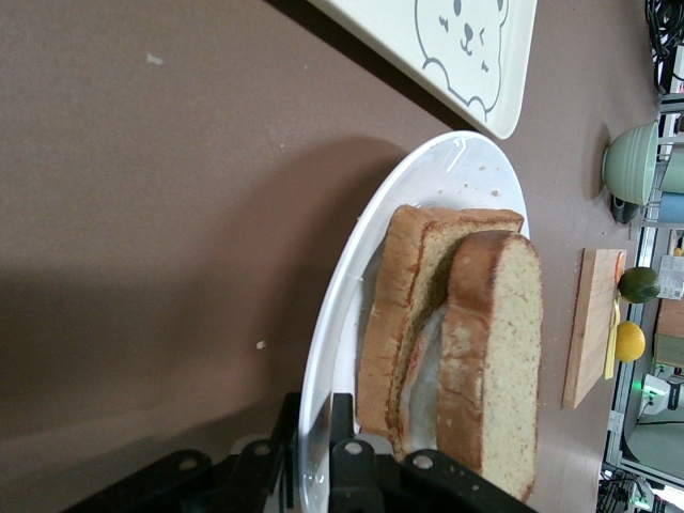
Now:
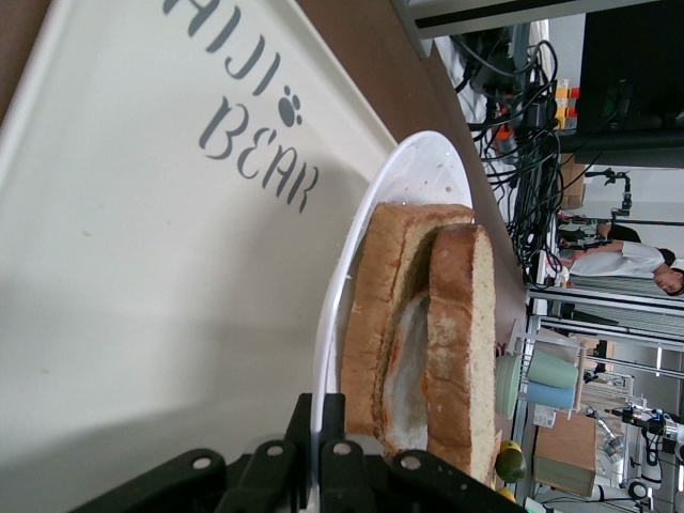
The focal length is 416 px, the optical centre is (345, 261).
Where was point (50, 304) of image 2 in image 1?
out of view
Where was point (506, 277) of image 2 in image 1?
[634, 44]
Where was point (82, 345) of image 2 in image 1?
out of view
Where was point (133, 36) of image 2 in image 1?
out of view
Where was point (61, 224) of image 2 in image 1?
out of view
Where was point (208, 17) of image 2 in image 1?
out of view
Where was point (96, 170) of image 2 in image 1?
out of view
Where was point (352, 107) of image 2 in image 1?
out of view
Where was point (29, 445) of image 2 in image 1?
out of view
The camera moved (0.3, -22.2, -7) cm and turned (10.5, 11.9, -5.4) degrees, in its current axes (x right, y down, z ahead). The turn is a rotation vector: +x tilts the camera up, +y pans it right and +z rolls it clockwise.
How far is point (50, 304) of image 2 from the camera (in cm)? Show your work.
Same point in image 1: out of view, so can't triangulate
Estimated depth ≈ 12.3 cm
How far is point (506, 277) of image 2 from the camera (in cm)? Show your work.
Same point in image 1: (634, 44)
Lens distortion: small
Corrected for the turn = (634, 44) rotated by (-10.5, -11.9, 5.4) degrees = (519, 170)
Disparity in y = 170 - 277 = -107 px
Pixels from centre = 170 - 261 = -91 px
Depth = (focal length · move down - pixels from centre · move ahead) / disparity = (416 · (-22.2) - (-91) · (-7)) / (-107) = (-9235.2 - 637) / (-107) = -9872.2 / (-107) = 92.3 cm
